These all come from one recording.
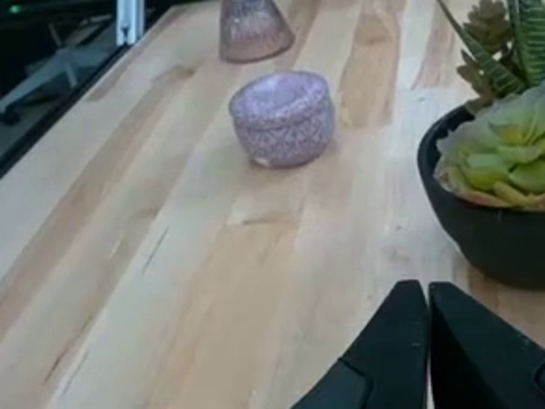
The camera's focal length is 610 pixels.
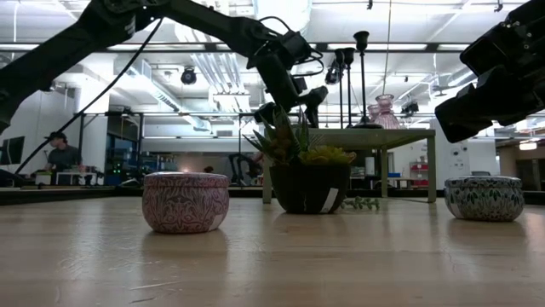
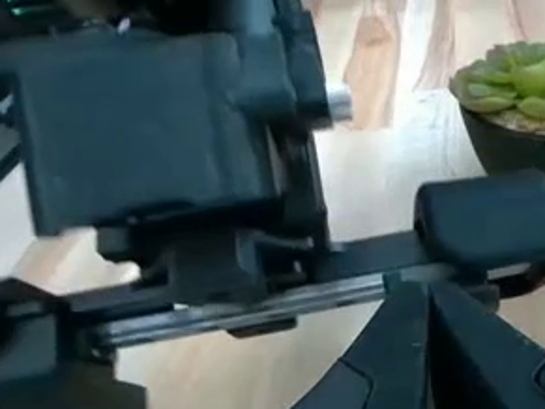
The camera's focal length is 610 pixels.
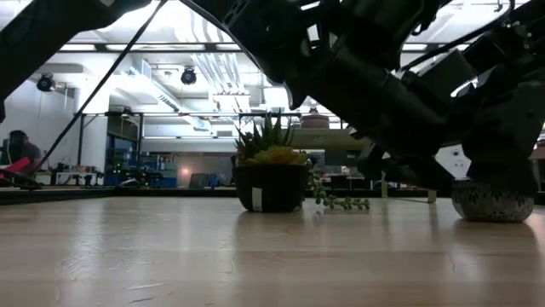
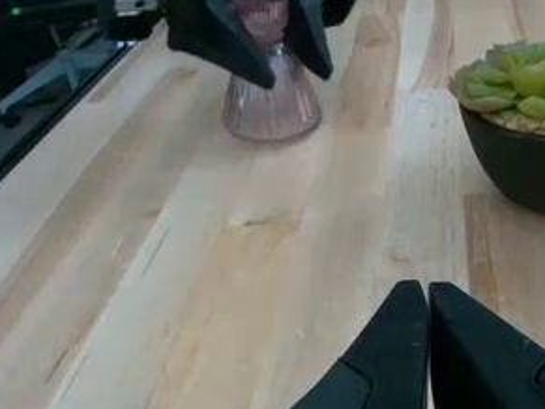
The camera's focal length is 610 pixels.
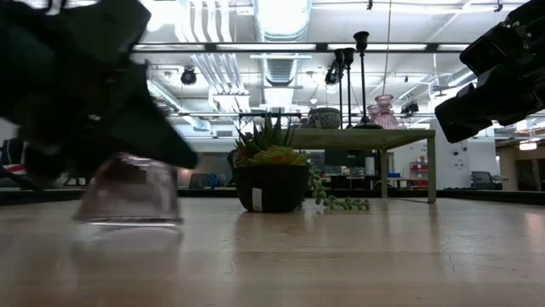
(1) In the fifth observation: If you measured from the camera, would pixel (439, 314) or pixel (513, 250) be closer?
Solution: pixel (439, 314)
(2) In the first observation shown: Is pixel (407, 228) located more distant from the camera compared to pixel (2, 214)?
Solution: no
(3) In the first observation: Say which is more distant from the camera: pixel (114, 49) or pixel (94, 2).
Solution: pixel (94, 2)
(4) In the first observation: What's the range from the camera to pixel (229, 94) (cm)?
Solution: around 48.9 centimetres
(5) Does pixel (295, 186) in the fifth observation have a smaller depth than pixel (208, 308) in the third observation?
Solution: no
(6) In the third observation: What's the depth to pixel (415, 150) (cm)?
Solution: around 36.4 centimetres
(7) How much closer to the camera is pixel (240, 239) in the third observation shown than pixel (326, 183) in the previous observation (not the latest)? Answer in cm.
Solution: 20.4 centimetres
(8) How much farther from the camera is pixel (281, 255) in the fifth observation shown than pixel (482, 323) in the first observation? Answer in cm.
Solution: 23.2 centimetres
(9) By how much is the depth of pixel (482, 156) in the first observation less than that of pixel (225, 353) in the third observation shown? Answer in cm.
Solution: 5.3 centimetres
